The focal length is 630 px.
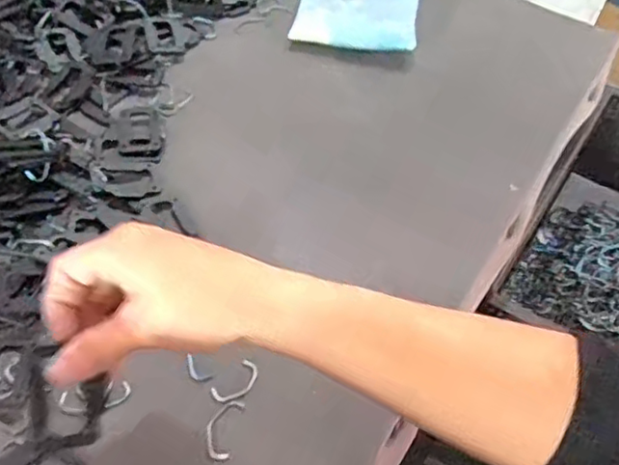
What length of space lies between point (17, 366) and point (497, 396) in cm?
29.2

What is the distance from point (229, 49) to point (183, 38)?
45 millimetres

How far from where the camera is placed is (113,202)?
1.569ft

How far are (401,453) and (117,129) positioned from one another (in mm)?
343

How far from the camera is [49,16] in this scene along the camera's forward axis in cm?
59.7

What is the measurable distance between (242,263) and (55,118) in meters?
0.322

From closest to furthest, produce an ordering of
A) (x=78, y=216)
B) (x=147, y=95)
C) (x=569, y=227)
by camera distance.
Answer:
(x=78, y=216) → (x=147, y=95) → (x=569, y=227)

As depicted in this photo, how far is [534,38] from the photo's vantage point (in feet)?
2.324

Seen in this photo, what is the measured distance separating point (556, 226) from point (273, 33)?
38.5cm

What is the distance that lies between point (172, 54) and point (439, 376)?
0.430 m

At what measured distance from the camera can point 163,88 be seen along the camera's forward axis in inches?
22.77

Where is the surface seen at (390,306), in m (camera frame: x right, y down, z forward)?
(0.039, 0.036, 0.301)

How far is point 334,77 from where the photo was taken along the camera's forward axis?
62.6 centimetres

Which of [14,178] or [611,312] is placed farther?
[611,312]

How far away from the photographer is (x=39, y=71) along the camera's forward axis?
57.0cm

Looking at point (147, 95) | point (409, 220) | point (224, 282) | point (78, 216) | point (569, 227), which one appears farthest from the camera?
point (569, 227)

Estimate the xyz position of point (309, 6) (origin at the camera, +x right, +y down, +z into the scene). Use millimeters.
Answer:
(-1, -220, 637)

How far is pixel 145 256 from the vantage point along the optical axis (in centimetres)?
29.4

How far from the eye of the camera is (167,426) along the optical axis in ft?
1.230

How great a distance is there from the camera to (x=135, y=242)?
0.298 meters

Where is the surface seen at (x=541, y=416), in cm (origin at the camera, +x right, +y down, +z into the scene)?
(10.9, 8.6, 29.0)

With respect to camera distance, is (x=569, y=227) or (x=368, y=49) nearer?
(x=368, y=49)

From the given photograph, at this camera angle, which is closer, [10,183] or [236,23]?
[10,183]
